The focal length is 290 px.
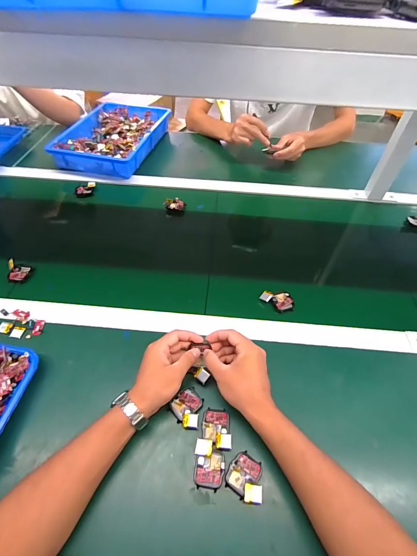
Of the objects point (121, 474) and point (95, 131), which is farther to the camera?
point (95, 131)

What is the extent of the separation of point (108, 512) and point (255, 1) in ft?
1.725

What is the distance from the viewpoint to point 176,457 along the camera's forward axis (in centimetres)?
39.5

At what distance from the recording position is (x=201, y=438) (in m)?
0.396

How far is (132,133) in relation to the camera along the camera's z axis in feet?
3.002

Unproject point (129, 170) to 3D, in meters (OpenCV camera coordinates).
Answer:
(-0.211, -0.287, 0.777)

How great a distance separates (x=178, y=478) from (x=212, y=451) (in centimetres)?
5.4

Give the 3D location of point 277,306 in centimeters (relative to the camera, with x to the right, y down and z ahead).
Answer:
(12.9, 5.4, 54.4)

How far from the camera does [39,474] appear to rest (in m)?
0.330

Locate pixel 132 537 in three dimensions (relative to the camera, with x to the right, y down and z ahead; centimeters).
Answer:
(-8.9, 30.4, 34.1)

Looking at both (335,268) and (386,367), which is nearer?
(386,367)

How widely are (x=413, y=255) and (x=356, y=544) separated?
653 millimetres

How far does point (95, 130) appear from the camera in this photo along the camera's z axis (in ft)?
2.946

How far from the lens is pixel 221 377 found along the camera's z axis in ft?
1.297

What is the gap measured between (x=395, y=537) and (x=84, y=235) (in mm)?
1407

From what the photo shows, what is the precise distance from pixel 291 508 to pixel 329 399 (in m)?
0.162

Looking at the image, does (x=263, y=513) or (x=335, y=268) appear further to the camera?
(x=335, y=268)

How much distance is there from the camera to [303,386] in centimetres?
47.9

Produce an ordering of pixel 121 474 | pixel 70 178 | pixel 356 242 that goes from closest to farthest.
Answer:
1. pixel 121 474
2. pixel 70 178
3. pixel 356 242

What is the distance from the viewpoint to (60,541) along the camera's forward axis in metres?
0.324

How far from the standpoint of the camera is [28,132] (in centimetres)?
91.3

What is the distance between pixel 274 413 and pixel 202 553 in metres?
0.176

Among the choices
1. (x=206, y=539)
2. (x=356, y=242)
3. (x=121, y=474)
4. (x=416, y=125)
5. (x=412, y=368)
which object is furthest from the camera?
(x=356, y=242)
